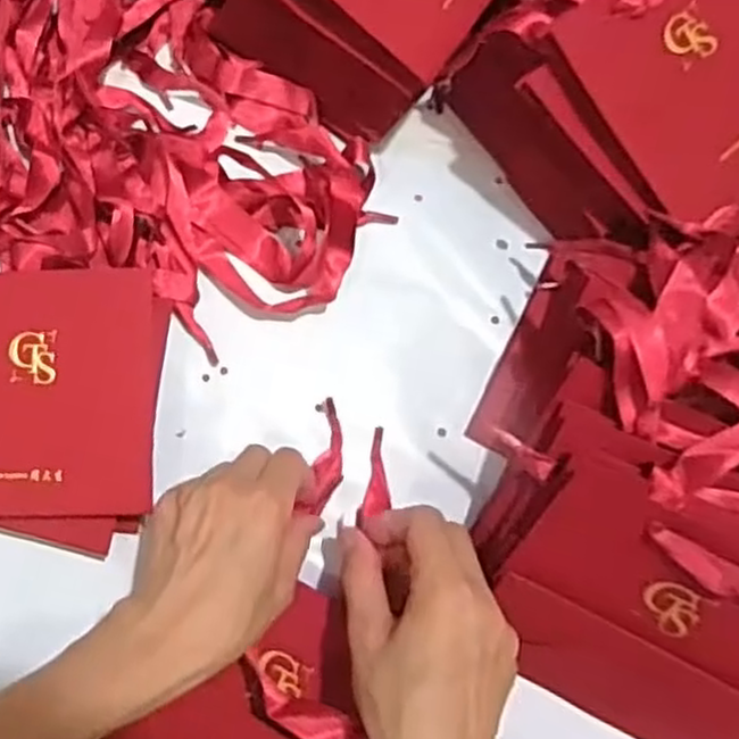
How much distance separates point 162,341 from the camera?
0.465m

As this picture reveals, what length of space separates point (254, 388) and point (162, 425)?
2.39 inches

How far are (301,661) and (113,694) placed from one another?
0.395ft

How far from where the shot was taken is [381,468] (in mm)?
492

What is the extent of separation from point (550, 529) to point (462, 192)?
22.4 cm

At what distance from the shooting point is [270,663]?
17.76 inches

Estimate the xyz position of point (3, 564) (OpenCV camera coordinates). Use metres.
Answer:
(-0.212, 0.113, 0.436)

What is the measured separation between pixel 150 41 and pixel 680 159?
1.088 feet

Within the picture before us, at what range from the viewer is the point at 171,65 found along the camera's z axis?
52.2 cm

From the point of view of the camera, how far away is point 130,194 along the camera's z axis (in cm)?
46.3

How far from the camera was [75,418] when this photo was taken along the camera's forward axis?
43.0 cm

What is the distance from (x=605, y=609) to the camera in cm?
45.1

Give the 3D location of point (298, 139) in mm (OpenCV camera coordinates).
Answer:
(-50, -153, 510)

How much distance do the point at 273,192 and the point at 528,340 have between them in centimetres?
17.8

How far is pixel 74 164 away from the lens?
46.9cm

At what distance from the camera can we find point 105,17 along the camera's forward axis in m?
0.487

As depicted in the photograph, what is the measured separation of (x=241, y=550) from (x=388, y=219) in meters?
0.240

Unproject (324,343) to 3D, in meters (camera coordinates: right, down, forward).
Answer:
(-0.034, -0.018, 0.502)
